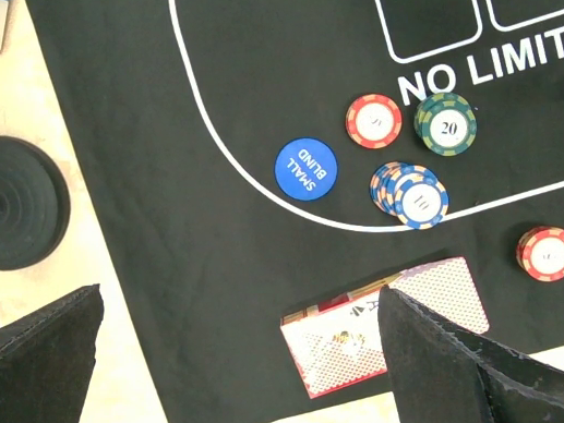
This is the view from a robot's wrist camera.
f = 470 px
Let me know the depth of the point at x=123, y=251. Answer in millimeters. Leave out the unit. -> 384
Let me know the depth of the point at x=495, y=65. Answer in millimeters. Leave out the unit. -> 363
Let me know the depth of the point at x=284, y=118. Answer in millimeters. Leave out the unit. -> 369
